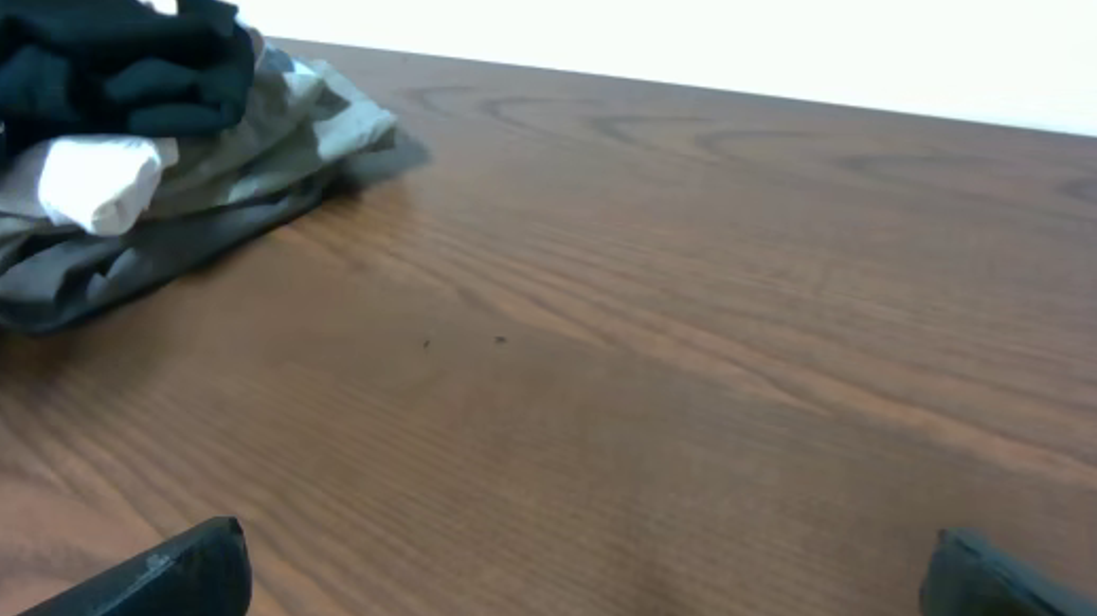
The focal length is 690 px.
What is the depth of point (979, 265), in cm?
37.3
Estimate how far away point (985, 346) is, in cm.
32.2
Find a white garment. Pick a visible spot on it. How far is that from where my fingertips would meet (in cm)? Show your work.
Where the fingertips would meet: pixel (585, 581), depth ~ 9.5 cm
White garment: pixel (81, 180), depth ~ 35.5 cm
Forward = object depth - fingertip depth = 35.5 - 9.5 = 26.0 cm
Right of the fingertips ~ -26.4 cm
Down from the fingertips ~ -11.2 cm
Straight-line distance = sqrt(forward**2 + right**2 + down**2) = sqrt(26.0**2 + (-26.4)**2 + (-11.2)**2) = 38.7 cm
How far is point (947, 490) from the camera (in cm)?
26.0
